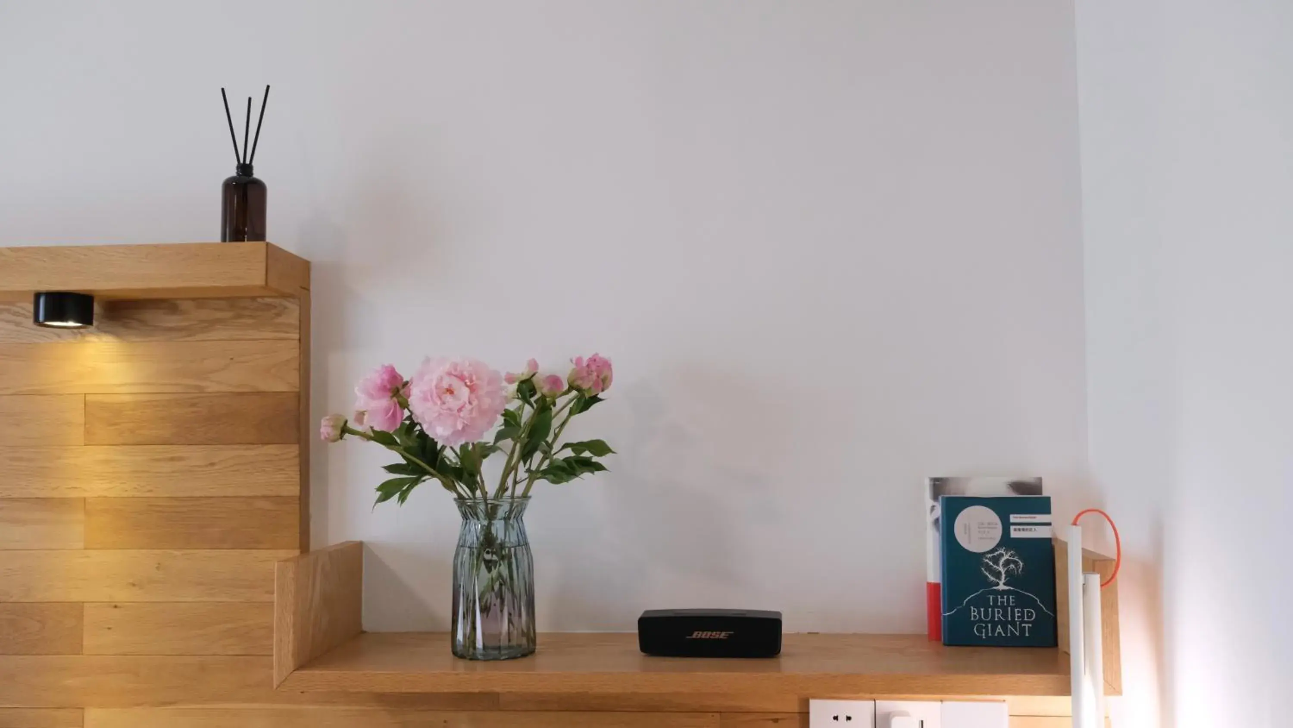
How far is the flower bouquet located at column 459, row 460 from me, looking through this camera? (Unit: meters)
1.93

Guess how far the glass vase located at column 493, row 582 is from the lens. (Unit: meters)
1.91

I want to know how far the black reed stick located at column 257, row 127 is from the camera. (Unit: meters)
2.07

